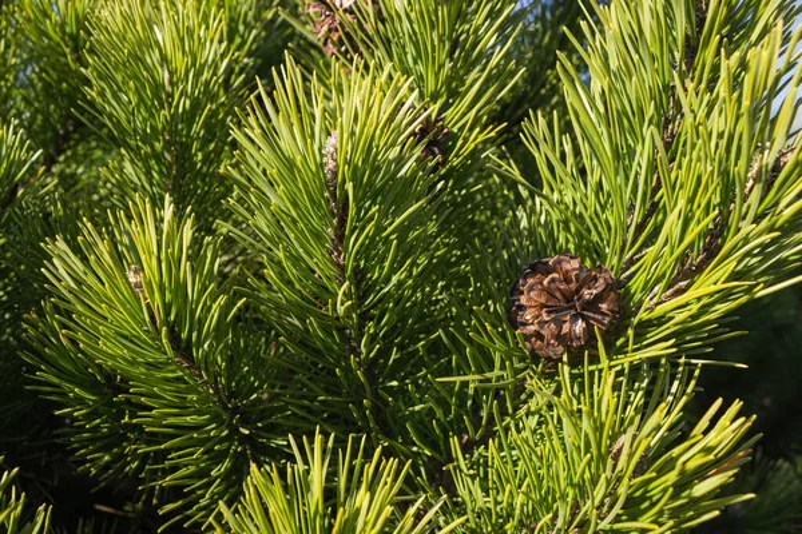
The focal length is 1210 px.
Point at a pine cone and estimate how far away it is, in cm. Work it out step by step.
Location: (563, 306)
Edges: (509, 321), (618, 289)
Size in pixels = sqrt((618 - 509)**2 + (321 - 289)**2) = 114 px
Physical size ~ 4.2 cm
Depth = focal length * physical size / size in pixels = 1210 * 4.2 / 114 = 44.6 cm
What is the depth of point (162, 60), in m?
0.538
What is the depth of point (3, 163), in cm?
53.2
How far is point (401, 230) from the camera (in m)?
0.466
